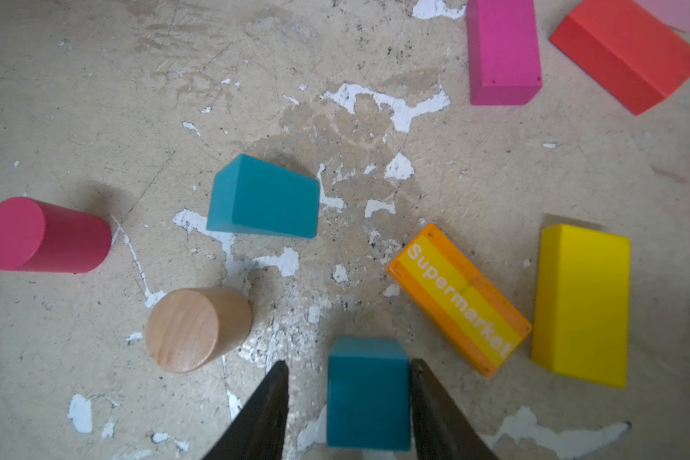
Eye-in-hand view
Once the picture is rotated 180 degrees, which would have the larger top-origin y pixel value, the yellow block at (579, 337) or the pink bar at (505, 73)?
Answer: the pink bar
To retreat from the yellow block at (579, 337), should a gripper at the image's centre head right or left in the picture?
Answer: left
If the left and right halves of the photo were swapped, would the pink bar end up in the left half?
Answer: yes
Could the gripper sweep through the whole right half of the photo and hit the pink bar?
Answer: yes
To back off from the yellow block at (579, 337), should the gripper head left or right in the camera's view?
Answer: left
